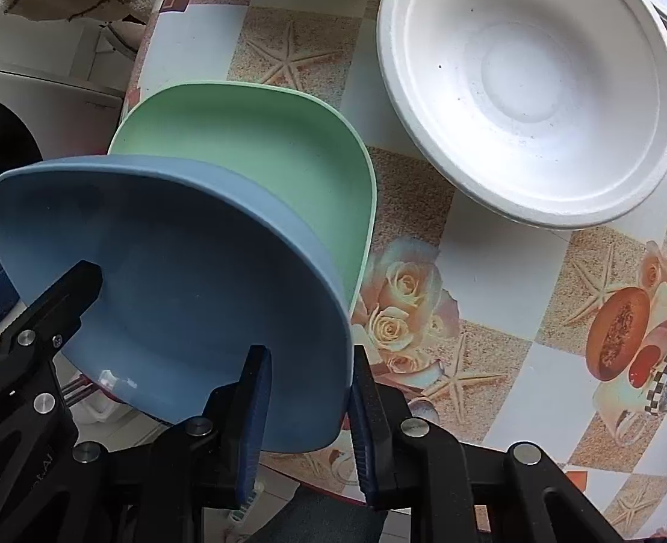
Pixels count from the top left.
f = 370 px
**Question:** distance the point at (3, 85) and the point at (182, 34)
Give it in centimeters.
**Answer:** 62.4 centimeters or so.

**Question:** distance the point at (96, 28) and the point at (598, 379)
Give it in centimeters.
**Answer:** 126.7 centimeters or so.

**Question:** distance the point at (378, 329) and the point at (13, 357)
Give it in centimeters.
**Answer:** 15.5 centimeters or so.

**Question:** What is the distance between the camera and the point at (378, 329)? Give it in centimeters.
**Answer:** The point at (378, 329) sits about 18.1 centimeters away.

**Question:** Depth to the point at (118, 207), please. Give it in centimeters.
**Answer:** I'd say 11.3 centimeters.

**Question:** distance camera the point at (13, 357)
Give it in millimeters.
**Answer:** 75 millimeters from the camera.

